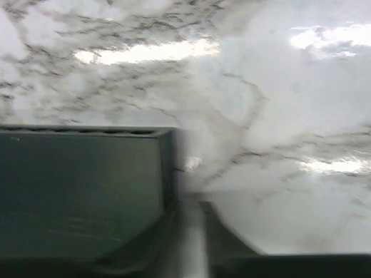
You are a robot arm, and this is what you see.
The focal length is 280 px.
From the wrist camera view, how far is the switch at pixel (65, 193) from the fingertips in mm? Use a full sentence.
From the end effector fingertips to the switch at pixel (65, 193) it is 64 mm.
